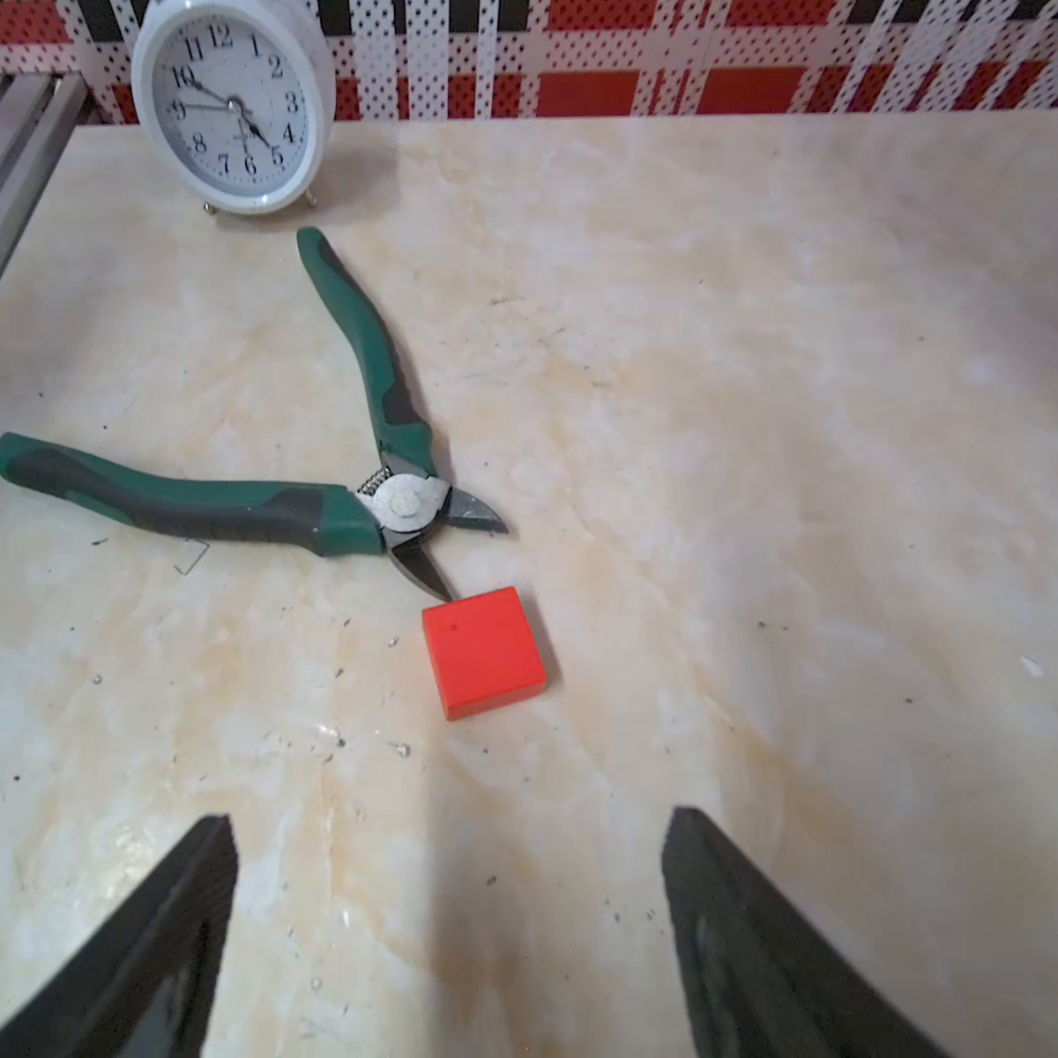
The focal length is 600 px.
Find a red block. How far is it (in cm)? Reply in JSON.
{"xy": [486, 659], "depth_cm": 17.4}
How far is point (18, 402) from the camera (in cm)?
24.1
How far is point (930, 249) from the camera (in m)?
0.29
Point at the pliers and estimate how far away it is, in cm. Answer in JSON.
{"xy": [374, 519], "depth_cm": 19.5}
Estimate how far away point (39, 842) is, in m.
0.16
